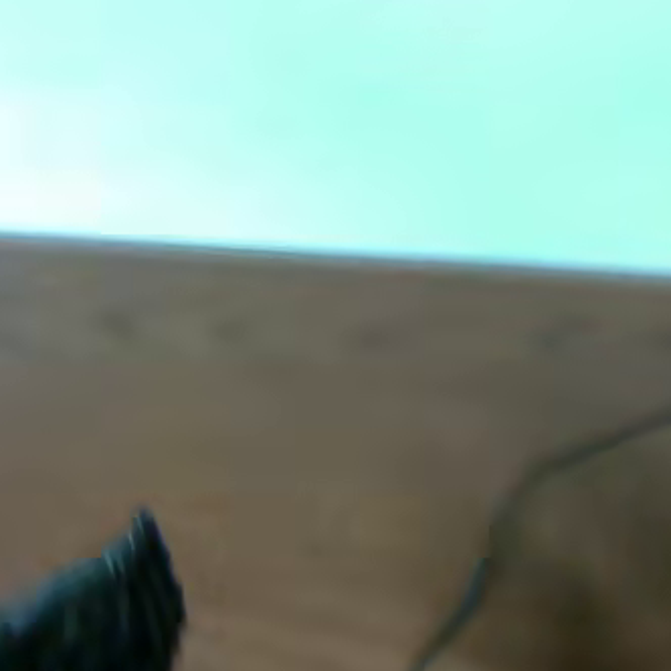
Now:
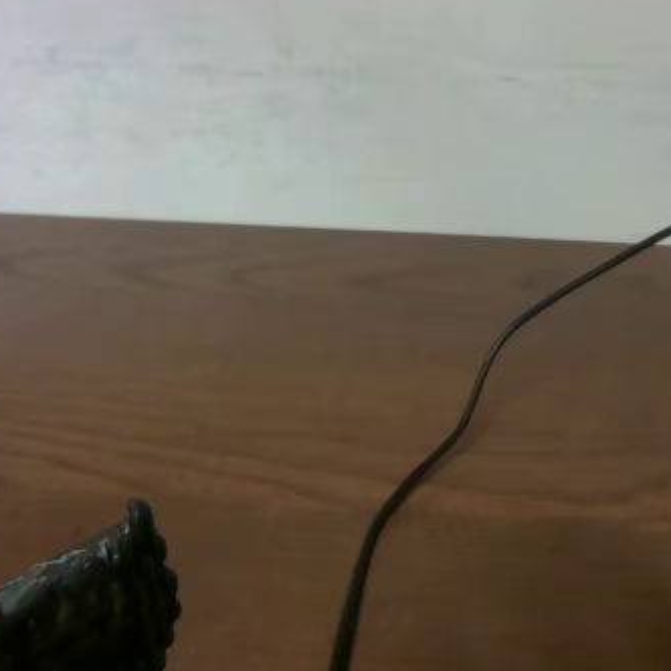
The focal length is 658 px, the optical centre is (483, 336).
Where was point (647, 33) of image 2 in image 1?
out of view
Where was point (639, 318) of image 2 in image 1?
[666, 401]
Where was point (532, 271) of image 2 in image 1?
[550, 326]
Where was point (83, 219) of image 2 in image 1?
[58, 236]
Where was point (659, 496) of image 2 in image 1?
out of view
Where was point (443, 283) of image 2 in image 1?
[454, 344]
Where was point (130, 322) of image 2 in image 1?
[117, 402]
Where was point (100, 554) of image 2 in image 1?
on the gripper
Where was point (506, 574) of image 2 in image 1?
out of view
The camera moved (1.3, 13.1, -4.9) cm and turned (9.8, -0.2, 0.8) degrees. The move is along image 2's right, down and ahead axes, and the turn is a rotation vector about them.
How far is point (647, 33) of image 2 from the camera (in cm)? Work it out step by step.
Match in image 1: out of view, so can't triangulate
Depth ≈ 52.7 cm
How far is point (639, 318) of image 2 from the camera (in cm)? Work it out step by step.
Match in image 1: (666, 401)
Lens distortion: small
Without the rotation = (666, 401) rotated by (-9.8, 0.2, -0.8) degrees = (676, 515)
Shift in y = 515 - 318 = 197 px
Pixels from centre = 515 - 336 = 179 px
Depth = (focal length · move down - pixels from centre · move ahead) / shift = (658 · 13.1 - 179 · (-4.9)) / 197 = (8619.8 - (-877.1)) / 197 = 9496.9 / 197 = 48.2 cm
